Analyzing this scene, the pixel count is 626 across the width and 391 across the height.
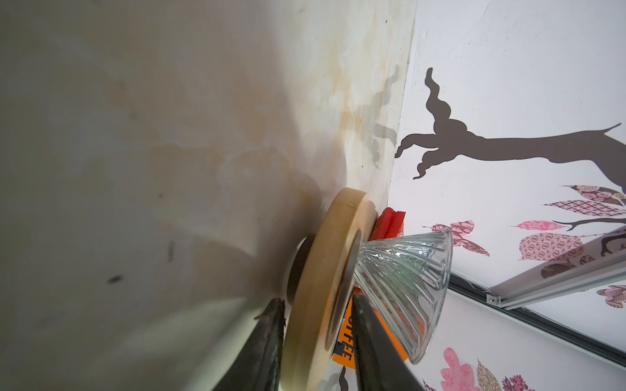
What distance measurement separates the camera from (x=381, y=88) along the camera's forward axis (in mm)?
187

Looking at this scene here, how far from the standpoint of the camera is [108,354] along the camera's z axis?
4.6 centimetres

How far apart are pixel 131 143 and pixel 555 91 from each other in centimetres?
41.9

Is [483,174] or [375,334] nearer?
[375,334]

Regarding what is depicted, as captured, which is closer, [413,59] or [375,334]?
[375,334]

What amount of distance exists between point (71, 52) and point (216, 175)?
0.032 metres

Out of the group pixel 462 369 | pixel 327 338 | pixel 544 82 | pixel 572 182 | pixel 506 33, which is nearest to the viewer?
pixel 327 338

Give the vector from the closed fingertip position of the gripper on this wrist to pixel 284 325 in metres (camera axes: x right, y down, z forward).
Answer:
(-0.013, 0.006, 0.001)

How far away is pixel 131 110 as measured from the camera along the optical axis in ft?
0.126

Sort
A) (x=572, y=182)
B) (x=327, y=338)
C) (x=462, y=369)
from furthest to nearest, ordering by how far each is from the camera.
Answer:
(x=462, y=369)
(x=572, y=182)
(x=327, y=338)

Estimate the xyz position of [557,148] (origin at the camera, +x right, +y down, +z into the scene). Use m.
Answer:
(0.359, -0.052, 0.324)

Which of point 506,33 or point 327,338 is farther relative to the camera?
point 506,33

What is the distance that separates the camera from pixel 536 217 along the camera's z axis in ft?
1.457

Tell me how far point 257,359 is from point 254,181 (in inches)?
1.90

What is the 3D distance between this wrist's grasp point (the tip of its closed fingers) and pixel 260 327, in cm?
2.9

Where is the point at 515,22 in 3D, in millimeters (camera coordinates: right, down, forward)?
(219, -168, 239)

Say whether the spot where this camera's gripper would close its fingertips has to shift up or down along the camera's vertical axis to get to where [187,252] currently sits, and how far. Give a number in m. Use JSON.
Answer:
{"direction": "up", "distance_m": 0.035}

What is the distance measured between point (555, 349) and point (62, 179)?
1124mm

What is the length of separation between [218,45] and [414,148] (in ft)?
1.461

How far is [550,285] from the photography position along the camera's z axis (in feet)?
1.749

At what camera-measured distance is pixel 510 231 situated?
51.3cm

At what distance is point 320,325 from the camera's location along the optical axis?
0.079 meters

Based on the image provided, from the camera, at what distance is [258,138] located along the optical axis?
69 mm

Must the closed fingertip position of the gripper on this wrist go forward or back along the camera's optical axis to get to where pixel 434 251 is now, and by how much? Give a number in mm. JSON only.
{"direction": "forward", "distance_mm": 78}

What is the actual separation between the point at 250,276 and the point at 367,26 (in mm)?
135

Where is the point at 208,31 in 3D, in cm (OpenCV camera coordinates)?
(-2.3, -3.1, 4.6)

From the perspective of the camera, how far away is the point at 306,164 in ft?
0.337
